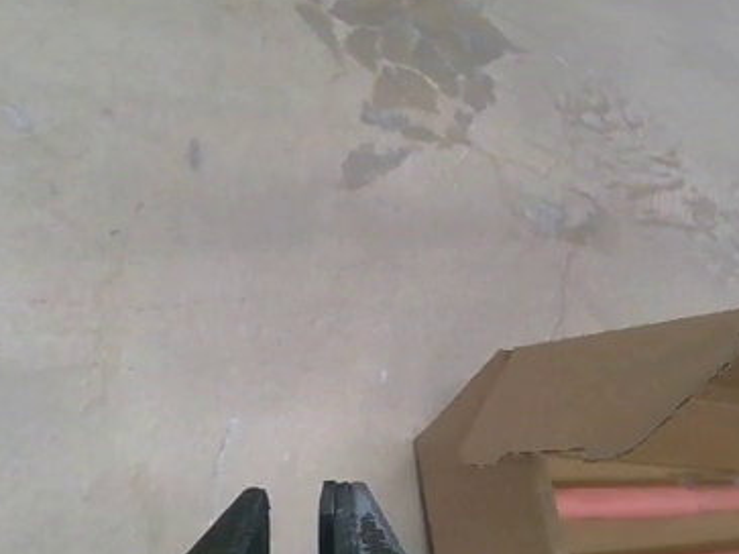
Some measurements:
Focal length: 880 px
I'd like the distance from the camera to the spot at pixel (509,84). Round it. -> 36 centimetres.
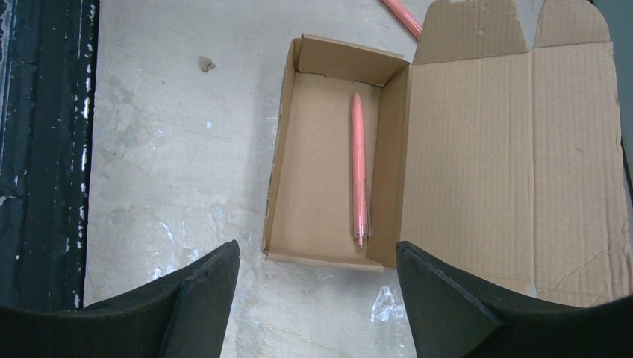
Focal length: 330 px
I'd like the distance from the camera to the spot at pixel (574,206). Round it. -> 21 centimetres.
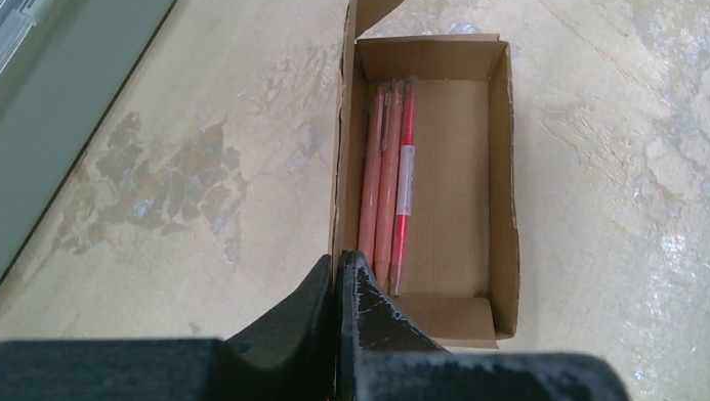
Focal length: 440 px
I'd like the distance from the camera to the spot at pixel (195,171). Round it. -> 36 centimetres.
